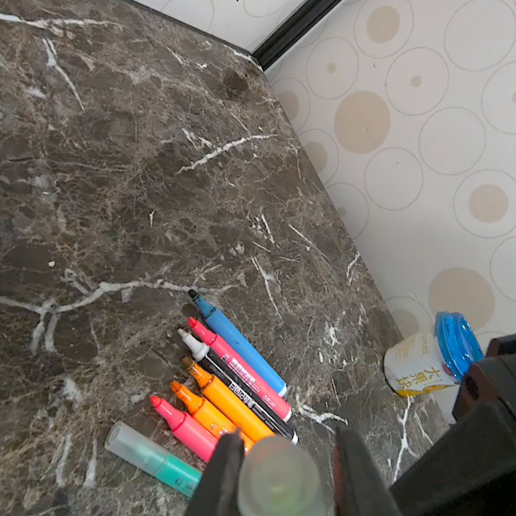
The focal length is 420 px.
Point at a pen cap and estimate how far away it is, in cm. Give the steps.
Location: (128, 444)
Edges: (109, 432), (163, 464)
Size in the image = √((163 - 109)² + (464 - 432)²) = 63 px
Physical size ≈ 3.8 cm
Depth = focal length · physical size / size in the image = 420 · 3.8 / 63 = 25.3 cm
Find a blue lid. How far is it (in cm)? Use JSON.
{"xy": [458, 342], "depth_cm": 53.2}
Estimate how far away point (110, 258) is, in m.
0.32
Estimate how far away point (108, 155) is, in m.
0.36
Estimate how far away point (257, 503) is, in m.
0.08
